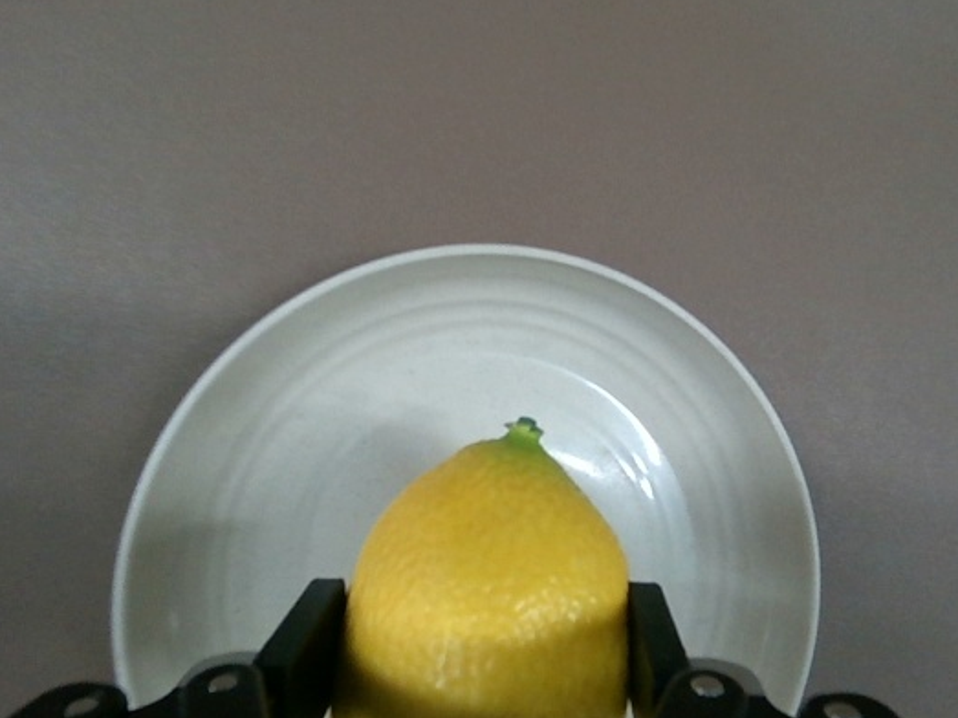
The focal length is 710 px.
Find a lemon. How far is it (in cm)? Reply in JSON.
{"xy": [488, 627], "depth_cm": 13.0}
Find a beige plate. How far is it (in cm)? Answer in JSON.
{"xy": [268, 451], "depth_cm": 20.2}
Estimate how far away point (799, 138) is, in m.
0.241
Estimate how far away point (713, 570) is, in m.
0.223
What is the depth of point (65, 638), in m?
0.202
